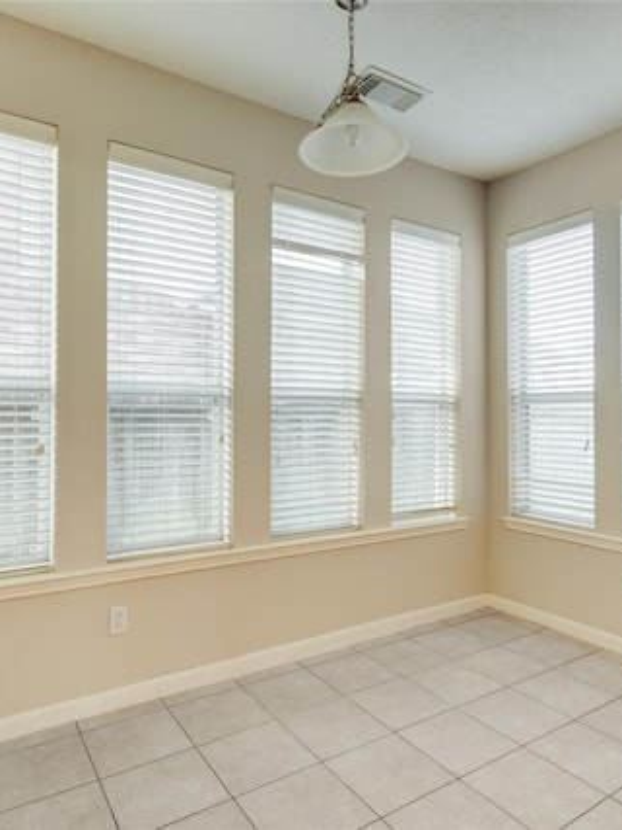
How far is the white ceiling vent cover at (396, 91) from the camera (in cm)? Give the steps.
Opposite edges: (358, 75), (420, 102)
Real size ≈ 32.9 cm
Apparent size = sqrt((420 - 358)^2 + (102 - 75)^2) = 68 px
Focal length ≈ 590 px
Distance = focal length * real size / apparent size = 590 * 32.9 / 68 = 285.5 cm
